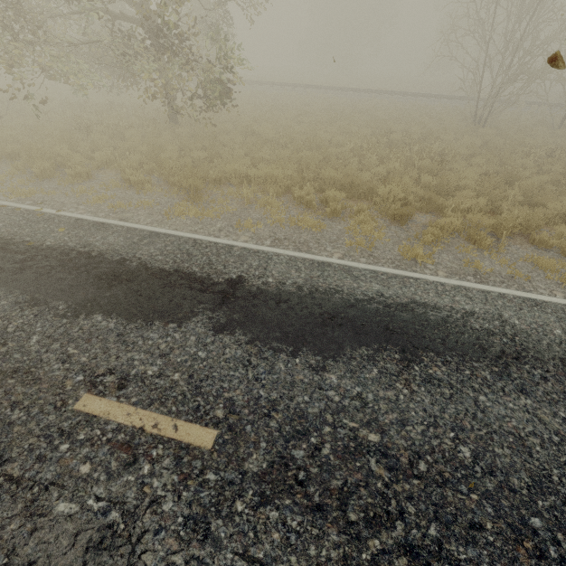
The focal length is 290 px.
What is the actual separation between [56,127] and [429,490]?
1566 cm

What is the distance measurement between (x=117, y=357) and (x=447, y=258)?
616cm

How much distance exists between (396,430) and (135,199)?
7722 mm

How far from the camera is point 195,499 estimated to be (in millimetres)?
2400

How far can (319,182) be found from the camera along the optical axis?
888cm

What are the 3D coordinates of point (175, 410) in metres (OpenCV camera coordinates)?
(-1.10, 1.31, 2.97)

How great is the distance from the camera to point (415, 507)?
2430 millimetres

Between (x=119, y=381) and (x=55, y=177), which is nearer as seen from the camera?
(x=119, y=381)

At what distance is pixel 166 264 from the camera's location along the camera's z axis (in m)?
5.01

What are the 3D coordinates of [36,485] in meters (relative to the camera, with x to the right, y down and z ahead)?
(-2.07, 1.70, 2.42)

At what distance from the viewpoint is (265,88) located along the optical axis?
2618cm

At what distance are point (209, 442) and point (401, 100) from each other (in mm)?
29607

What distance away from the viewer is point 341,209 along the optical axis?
24.1ft

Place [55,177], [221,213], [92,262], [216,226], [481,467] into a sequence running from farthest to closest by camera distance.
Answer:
[55,177]
[221,213]
[216,226]
[92,262]
[481,467]

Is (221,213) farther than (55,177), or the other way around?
(55,177)

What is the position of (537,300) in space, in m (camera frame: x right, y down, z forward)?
(4.25, 0.29, 4.85)

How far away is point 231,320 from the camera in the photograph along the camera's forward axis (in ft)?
13.2

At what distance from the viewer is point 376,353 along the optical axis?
3.69 meters

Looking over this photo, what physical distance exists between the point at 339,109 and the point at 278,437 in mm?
21668

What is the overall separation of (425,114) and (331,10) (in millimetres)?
34200

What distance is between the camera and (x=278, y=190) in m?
8.07

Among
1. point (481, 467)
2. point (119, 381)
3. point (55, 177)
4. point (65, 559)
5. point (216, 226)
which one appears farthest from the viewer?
point (55, 177)

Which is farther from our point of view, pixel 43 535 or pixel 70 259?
pixel 70 259
